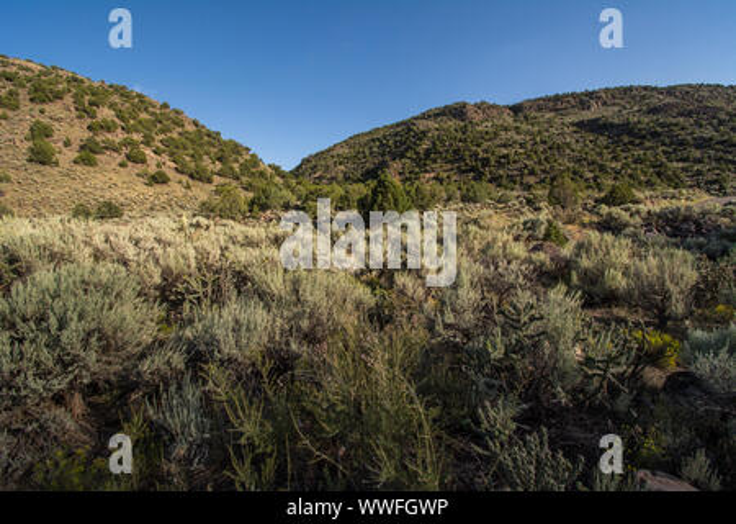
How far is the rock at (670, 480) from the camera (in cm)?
156.3
